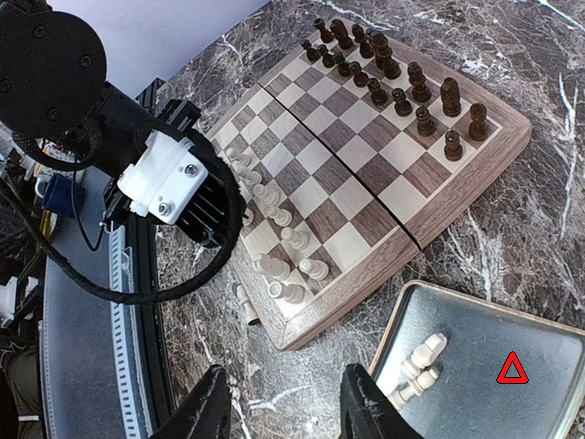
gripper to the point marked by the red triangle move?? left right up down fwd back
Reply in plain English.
Shift 167mm right, 84mm down and 46mm forward.
